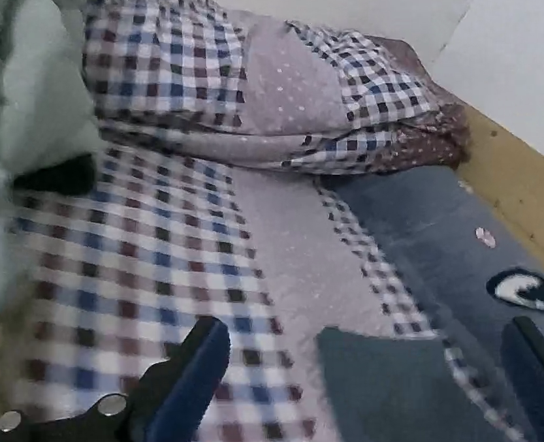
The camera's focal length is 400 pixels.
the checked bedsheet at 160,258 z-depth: 20.6 inches
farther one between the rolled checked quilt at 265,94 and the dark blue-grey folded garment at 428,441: the rolled checked quilt
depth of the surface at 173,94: 26.6 inches
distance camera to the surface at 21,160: 15.9 inches
